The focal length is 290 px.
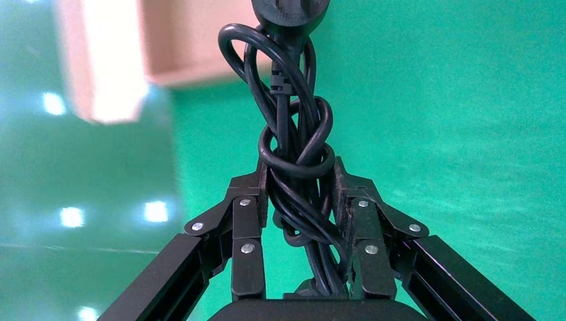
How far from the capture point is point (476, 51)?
28.2 centimetres

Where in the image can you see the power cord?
[294,144]

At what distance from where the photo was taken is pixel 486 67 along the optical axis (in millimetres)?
281

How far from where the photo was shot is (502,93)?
0.916ft

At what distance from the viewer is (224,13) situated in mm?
346

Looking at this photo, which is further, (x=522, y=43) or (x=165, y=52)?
(x=165, y=52)

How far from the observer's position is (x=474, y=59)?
0.283 metres

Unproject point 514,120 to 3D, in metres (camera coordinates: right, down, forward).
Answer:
(0.223, -0.042, 0.279)

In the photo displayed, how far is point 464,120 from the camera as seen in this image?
293 mm

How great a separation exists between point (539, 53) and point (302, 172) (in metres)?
0.281

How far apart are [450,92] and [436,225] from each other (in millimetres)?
141

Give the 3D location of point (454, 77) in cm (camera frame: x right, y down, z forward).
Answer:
(17.2, -8.7, 29.1)

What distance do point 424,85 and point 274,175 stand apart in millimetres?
234

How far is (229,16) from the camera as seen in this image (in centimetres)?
34.4

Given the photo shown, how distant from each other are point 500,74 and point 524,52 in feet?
0.084

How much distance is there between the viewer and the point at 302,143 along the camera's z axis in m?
0.151
